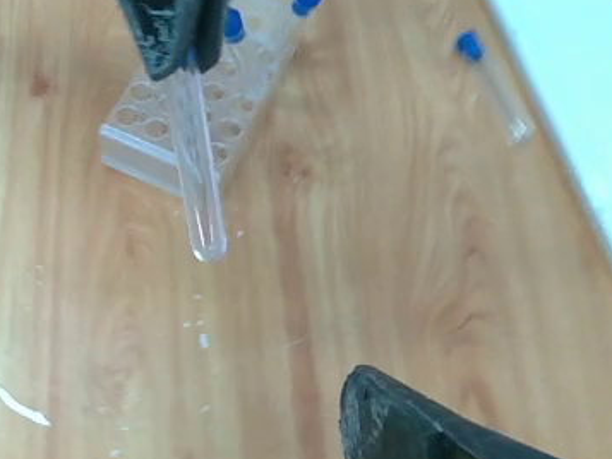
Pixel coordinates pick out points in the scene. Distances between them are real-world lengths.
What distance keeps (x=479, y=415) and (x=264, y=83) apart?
225 millimetres

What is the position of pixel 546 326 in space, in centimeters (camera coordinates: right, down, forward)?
(13.3, 5.6, 45.3)

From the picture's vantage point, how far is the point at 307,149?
0.474 meters

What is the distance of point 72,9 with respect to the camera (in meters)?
0.489

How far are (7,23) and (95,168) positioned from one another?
5.03 inches

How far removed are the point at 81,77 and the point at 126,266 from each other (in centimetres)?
13.6

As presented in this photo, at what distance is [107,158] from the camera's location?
0.435m

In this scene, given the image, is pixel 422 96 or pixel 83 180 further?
pixel 422 96

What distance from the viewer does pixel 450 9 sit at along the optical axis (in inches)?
21.37

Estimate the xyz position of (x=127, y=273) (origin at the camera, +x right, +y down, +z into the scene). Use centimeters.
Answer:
(-10.3, 2.5, 41.6)

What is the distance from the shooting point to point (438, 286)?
45.0cm

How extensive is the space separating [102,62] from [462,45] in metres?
0.236

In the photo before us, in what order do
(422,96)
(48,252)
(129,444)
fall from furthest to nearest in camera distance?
(422,96), (48,252), (129,444)

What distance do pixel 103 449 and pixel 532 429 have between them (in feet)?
0.762

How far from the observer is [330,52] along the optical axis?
0.510 meters

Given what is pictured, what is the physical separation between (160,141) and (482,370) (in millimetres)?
222

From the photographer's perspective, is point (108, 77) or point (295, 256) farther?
point (108, 77)

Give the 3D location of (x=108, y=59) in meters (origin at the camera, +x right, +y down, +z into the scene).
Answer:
(-0.130, -0.112, 0.477)

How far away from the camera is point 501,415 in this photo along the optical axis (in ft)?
1.391

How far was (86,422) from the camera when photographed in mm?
375

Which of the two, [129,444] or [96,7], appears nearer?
[129,444]

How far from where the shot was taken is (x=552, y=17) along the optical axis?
54.9 cm

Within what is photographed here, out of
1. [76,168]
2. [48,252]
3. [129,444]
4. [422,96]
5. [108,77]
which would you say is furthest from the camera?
[422,96]
